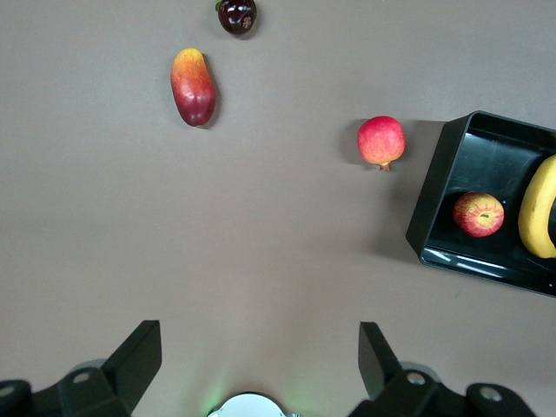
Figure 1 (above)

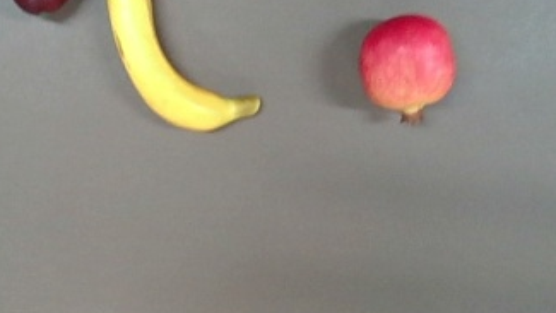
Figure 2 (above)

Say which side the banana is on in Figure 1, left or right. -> right
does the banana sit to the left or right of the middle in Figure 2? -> left
